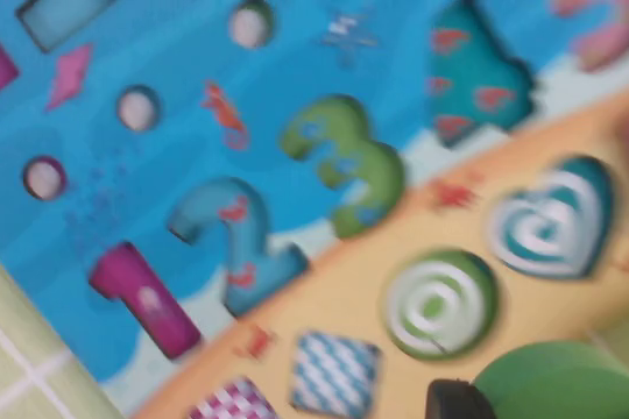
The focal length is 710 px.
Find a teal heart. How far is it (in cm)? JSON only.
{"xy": [549, 232], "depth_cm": 20.5}
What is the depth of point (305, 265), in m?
0.208
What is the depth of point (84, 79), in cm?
20.1
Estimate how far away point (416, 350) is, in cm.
21.2
